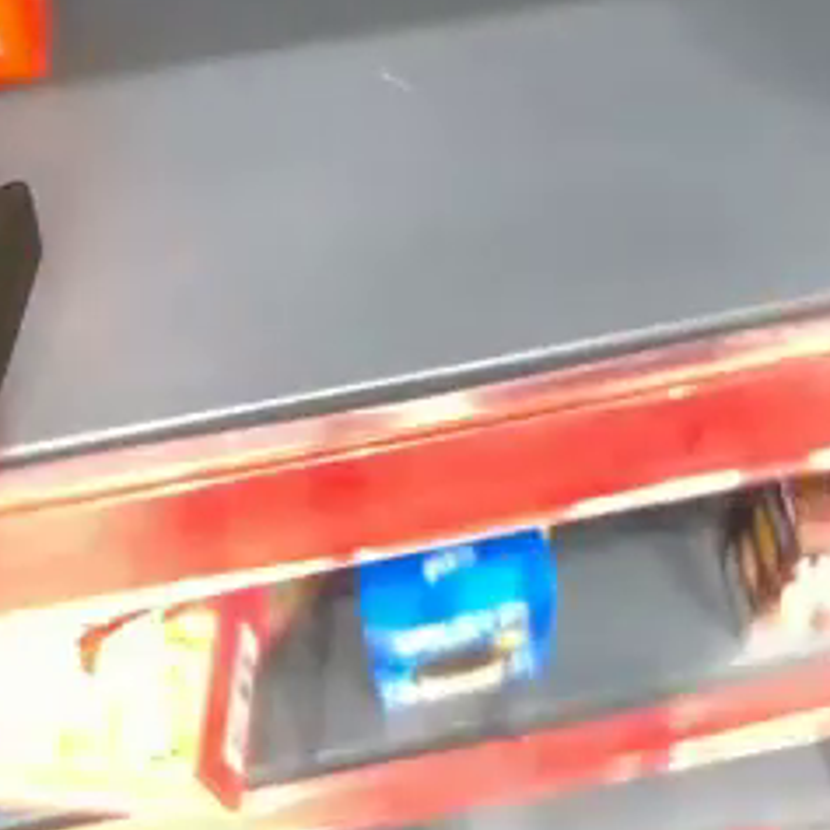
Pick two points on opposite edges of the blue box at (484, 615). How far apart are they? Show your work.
Actual span ≈ 9.5 cm
Edges: (367, 638), (556, 601)
Span in pixels = √((556 − 367)² + (638 − 601)²) = 193 px
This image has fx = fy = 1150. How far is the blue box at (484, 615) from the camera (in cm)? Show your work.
Distance = focal length × actual span ÷ span in pixels = 1150 × 9.5 ÷ 193 = 56.6 cm
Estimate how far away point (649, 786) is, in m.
1.013
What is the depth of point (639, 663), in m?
0.664
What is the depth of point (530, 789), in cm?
66.7
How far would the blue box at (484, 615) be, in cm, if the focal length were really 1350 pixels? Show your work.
Distance = focal length × actual span ÷ span in pixels = 1350 × 9.5 ÷ 193 = 66.5 cm
